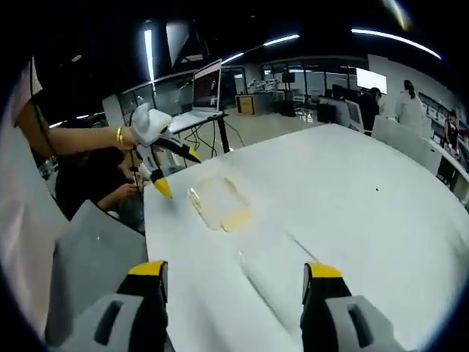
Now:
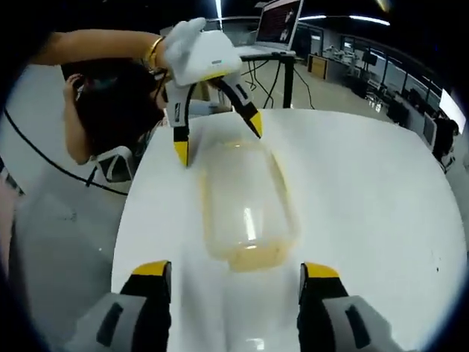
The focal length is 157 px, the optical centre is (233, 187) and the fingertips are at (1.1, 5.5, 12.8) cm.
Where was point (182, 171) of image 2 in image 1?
[169, 205]
